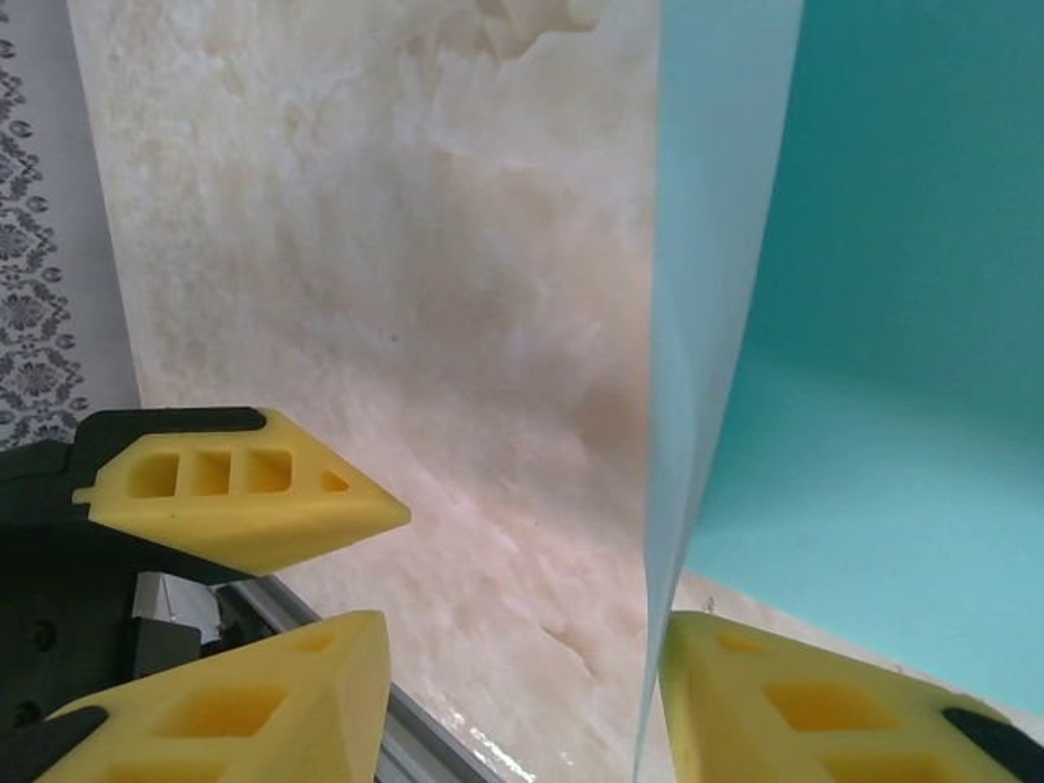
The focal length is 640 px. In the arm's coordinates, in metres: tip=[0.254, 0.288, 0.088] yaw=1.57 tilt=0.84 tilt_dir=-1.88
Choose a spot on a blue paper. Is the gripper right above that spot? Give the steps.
Blue paper: pixel (875, 498)
Spot straight below the gripper: (778, 497)
Offset right in the image ≈ 0.020 m
Offset up in the image ≈ 0.006 m
Image right, in the arm's axes = (cos(yaw), sin(yaw)) = (cos(1.57), sin(1.57)) = (0.001, 1.000)
Image up, in the arm's axes = (-sin(yaw), cos(yaw)) = (-1.000, 0.001)
Move = offset right × image right + offset up × image up = 0.020 × (0.001, 1.000) + 0.006 × (-1.000, 0.001) = (-0.006, 0.020) m
New position = tip + move = (0.254, 0.288) + (-0.006, 0.020) = (0.248, 0.308) m
Distance to move = √((-0.006)² + 0.020²) = 0.021 m
Lined up (within 0.02 m)? 0.021 ≥ 0.02, so no
